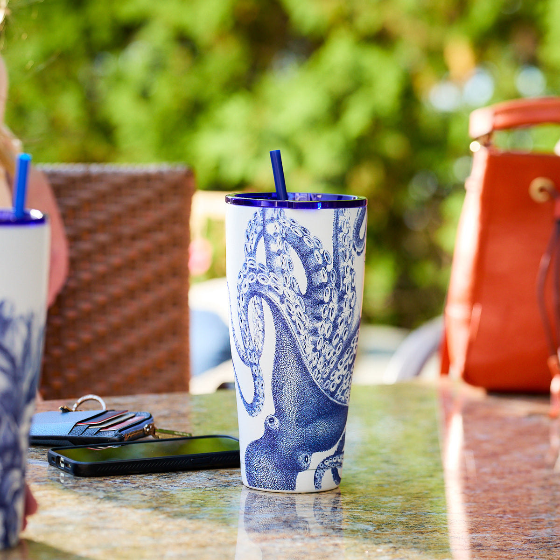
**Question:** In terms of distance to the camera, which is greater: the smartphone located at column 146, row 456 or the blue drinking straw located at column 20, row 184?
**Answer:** the smartphone

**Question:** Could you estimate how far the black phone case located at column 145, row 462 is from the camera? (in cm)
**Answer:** 84.3 centimetres

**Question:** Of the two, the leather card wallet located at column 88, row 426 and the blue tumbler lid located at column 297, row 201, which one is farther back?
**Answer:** the leather card wallet

